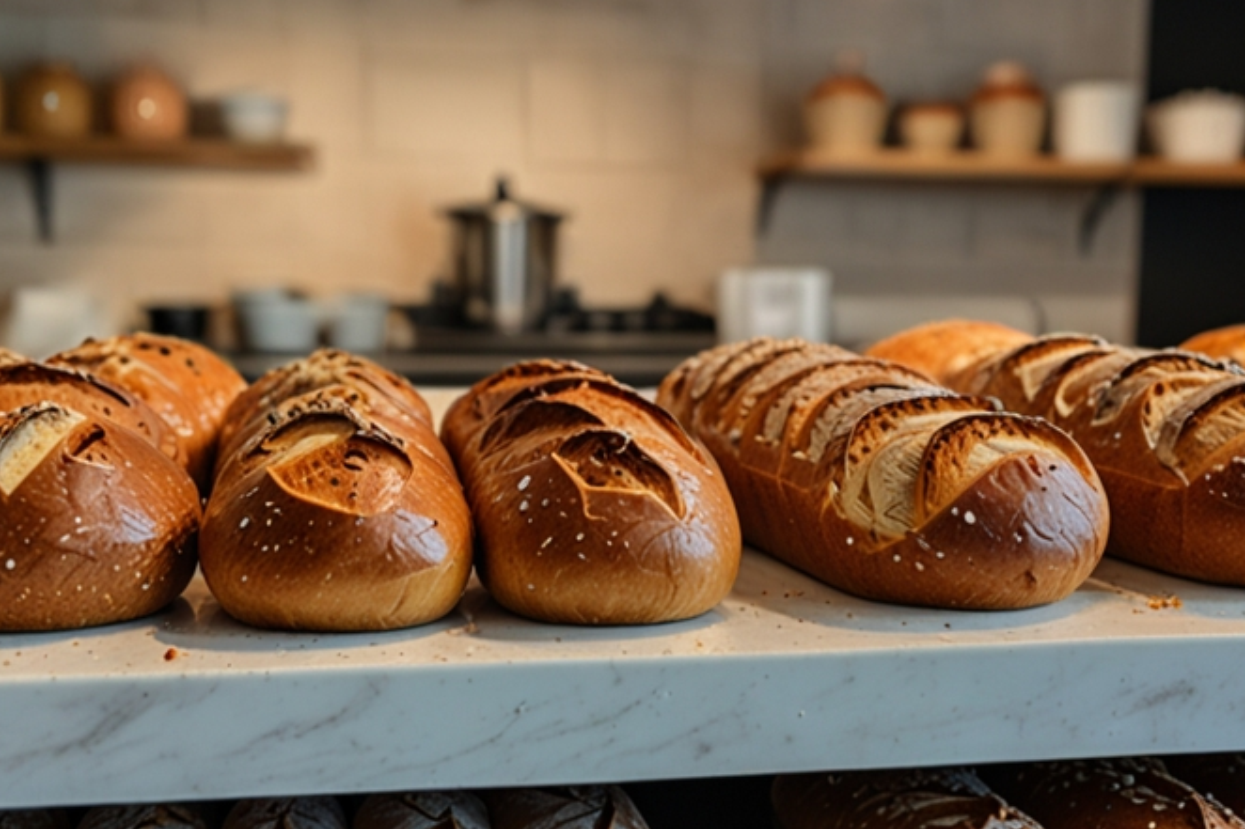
Q1. Which is bigger, the stainless steel pot at (504, 260) or the pot lid at (503, 207)? Tell me briefly.
A1. The stainless steel pot is bigger in reality.

